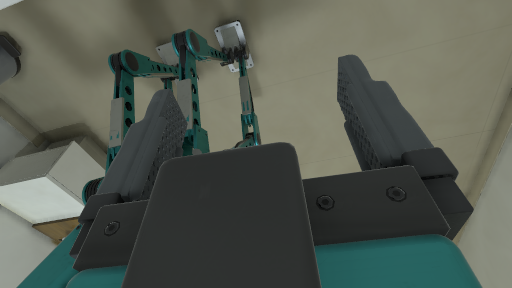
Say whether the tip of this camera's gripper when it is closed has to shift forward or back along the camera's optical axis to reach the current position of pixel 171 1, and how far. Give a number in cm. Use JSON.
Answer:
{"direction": "forward", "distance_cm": 87.7}

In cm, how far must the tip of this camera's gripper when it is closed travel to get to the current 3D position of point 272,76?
112.9

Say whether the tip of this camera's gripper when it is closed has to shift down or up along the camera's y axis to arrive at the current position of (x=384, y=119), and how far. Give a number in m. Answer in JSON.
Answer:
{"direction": "down", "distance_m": 0.021}

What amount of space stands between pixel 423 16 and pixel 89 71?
1.493 metres

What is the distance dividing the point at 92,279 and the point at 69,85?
1566mm

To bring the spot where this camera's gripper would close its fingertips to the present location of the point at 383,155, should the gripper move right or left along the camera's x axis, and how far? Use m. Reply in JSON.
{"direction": "right", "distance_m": 0.044}

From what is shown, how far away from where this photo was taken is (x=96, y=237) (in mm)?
74

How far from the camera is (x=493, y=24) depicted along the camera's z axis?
105.8 centimetres

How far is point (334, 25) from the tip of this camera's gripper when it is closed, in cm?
108.0

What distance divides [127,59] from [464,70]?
140.1 cm

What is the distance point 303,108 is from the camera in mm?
1364

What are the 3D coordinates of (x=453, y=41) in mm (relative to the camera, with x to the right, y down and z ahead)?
(839, -435, 1108)

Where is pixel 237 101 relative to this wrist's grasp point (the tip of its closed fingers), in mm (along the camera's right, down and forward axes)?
(-95, -189, 1190)

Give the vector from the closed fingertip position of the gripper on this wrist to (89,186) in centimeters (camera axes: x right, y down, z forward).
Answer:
(-42.3, 13.8, 50.7)

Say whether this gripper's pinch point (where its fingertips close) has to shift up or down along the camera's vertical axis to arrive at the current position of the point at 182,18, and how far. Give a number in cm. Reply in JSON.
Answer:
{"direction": "up", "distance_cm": 48.7}

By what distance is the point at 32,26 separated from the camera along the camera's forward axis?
1114 mm

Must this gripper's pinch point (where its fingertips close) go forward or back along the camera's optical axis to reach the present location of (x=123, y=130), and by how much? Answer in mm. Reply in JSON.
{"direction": "forward", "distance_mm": 537}

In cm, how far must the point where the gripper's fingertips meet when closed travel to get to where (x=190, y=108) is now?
51.0

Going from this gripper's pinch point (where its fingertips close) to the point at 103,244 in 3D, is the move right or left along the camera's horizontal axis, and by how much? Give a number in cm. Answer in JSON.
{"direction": "left", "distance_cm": 4.2}

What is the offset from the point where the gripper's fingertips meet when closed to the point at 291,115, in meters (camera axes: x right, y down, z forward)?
(0.190, -0.123, 1.242)
